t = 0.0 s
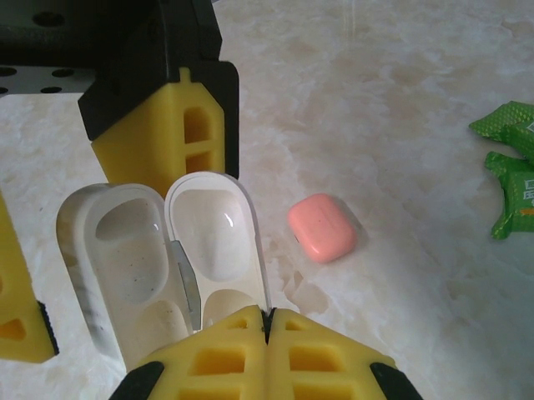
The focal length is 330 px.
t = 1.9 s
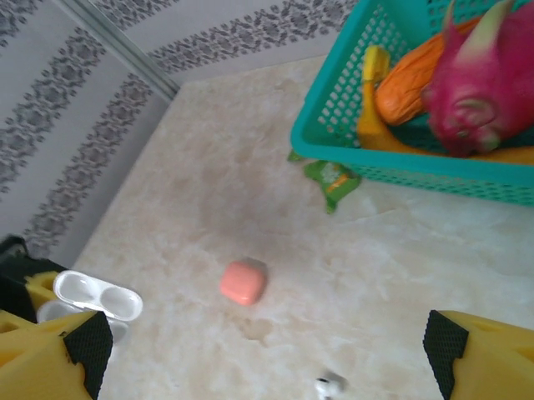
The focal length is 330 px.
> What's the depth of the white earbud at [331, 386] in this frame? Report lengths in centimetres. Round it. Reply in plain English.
Its depth is about 28 centimetres.
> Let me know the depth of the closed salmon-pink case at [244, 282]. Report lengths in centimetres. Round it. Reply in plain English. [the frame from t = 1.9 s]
Depth: 38 centimetres.
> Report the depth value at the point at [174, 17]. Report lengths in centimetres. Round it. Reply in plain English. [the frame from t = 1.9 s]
That's 61 centimetres.
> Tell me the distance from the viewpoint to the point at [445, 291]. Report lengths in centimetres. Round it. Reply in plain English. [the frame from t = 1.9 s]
I'd estimate 28 centimetres.
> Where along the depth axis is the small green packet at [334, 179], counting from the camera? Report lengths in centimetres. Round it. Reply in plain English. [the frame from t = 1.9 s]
The depth is 38 centimetres.
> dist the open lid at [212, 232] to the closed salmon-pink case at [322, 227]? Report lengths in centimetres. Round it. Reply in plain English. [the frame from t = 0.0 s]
That's roughly 19 centimetres.
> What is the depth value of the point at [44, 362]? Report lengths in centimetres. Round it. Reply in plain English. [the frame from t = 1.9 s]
I'd say 7 centimetres.
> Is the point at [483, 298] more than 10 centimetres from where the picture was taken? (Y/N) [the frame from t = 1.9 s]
Y
